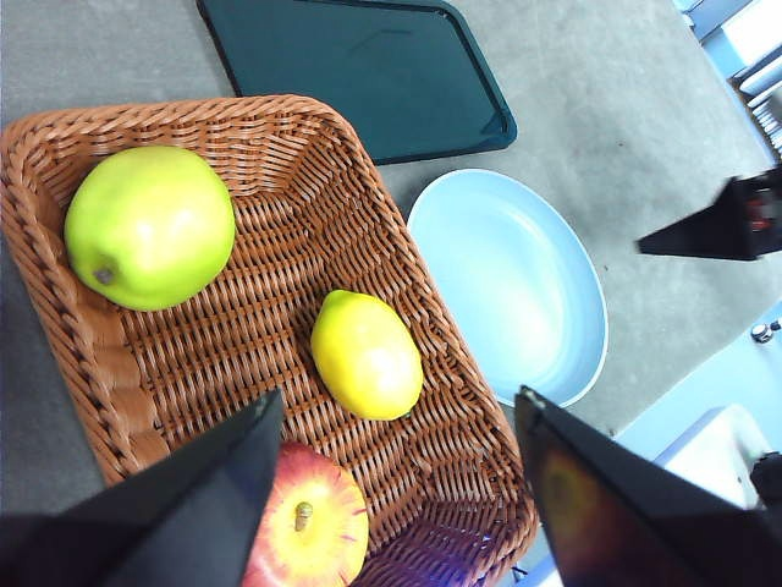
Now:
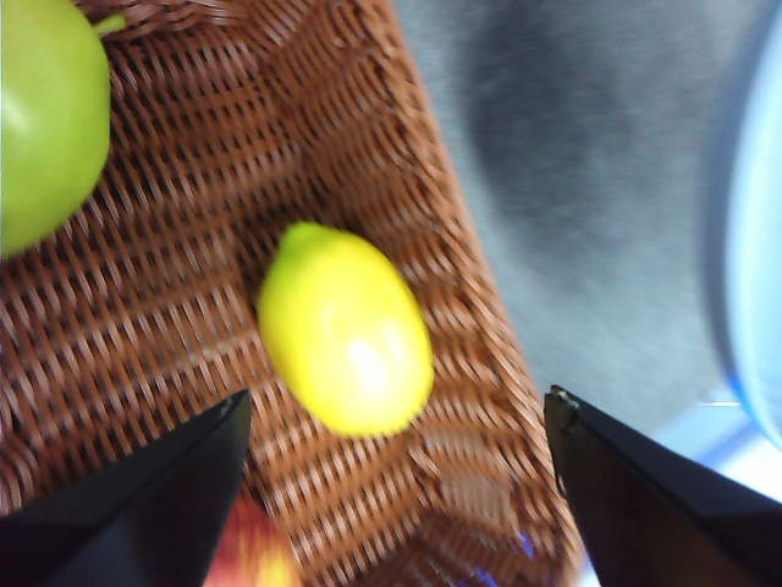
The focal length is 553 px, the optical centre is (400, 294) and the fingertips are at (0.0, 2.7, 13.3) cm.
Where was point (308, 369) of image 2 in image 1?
[350, 371]
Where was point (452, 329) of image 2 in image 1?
[433, 355]
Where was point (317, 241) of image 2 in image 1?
[349, 296]
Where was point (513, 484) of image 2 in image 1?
[483, 458]
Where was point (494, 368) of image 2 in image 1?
[462, 374]
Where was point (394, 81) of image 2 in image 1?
[384, 210]
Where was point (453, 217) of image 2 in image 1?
[427, 282]
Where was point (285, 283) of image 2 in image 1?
[333, 318]
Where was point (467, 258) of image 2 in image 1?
[438, 306]
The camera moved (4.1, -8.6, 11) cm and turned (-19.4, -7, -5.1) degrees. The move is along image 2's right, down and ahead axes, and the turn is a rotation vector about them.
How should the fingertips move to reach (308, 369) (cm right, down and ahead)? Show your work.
In image 1: (350, 371)
Lens distortion: small
Without the rotation = (350, 371) rotated by (19.4, 7, 5.1) degrees = (420, 180)
Shift in y = 180 - 369 = -189 px
Pixels from centre = 180 - 294 = -114 px
Depth = (focal length × move down - pixels from centre × move ahead) / shift = (553 × (-8.6) - (-114) × 11) / (-189) = (-4755.8 - (-1254)) / (-189) = -3501.8 / (-189) = 18.5 cm
Right of the camera = (x - centre x) × depth / focal length = (308 - 400) × 18.5 / 553 = -3.1 cm
Down from the camera = (y - centre y) × depth / focal length = (369 - 294) × 18.5 / 553 = 2.5 cm
From the fingertips = (right, down, depth) - fingertips = (-3.1, 2.5, 18.5) - (0.0, 2.7, 13.3) = (-3.1, -0.2, 5.2) cm
Between the fingers? no
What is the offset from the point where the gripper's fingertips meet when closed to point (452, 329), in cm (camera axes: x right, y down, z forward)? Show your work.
In image 1: (433, 355)
Lens distortion: small
Without the rotation = (433, 355) rotated by (19.4, 7, 5.1) degrees = (506, 171)
Shift in y = 171 - 329 = -158 px
Pixels from centre = 171 - 294 = -123 px
Depth = (focal length × move down - pixels from centre × move ahead) / shift = (553 × (-8.6) - (-123) × 11) / (-158) = (-4755.8 - (-1353)) / (-158) = -3402.8 / (-158) = 21.5 cm
Right of the camera = (x - centre x) × depth / focal length = (452 - 400) × 21.5 / 553 = 2.0 cm
Down from the camera = (y - centre y) × depth / focal length = (329 - 294) × 21.5 / 553 = 1.4 cm
From the fingertips = (right, down, depth) - fingertips = (2.0, 1.4, 21.5) - (0.0, 2.7, 13.3) = (2.0, -1.3, 8.2) cm
Between the fingers? no
